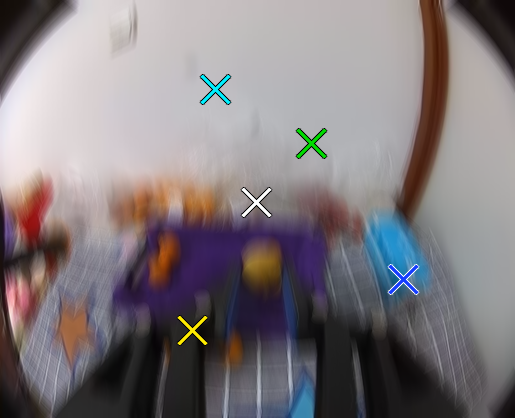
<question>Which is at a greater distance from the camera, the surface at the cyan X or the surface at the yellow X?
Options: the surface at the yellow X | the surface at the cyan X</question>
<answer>the surface at the cyan X</answer>
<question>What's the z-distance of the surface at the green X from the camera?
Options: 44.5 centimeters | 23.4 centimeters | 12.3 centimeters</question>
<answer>44.5 centimeters</answer>
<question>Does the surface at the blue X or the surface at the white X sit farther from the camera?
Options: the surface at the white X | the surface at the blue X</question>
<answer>the surface at the white X</answer>
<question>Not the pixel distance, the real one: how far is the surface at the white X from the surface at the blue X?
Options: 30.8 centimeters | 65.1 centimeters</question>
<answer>30.8 centimeters</answer>
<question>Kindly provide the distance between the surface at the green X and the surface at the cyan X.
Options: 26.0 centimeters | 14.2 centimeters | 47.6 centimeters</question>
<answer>26.0 centimeters</answer>
